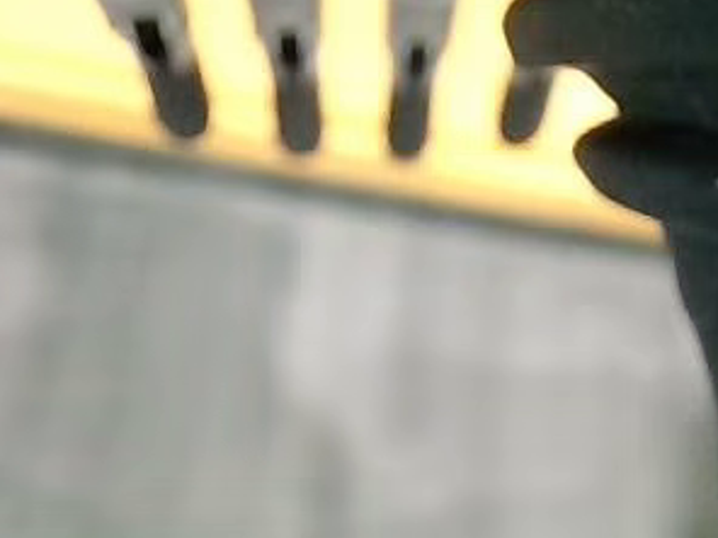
How far does the camera sit from the spot at <238, 386> in cm? Digits only. Answer: 55.5
How far back from the lens is the spot at <595, 323> in cm? Digits only. Answer: 63.1
If you measured straight from the spot at <418, 27> to the spot at <52, 277> with a ruler, what would you get in cm? Digits only. Answer: 46.8
I need to know: is the spot at <418, 27> over 9.8 centimeters from the camera? Answer: yes
Give me the depth of the spot at <52, 277>. Answer in cm. Digits only. Answer: 54.7
How far is it from the spot at <90, 430> over to the spot at <500, 401> in cm? Digits only. Answer: 31.9
Need depth of the spot at <500, 401> from the camera. Answer in cm. Digits only. Answer: 59.7
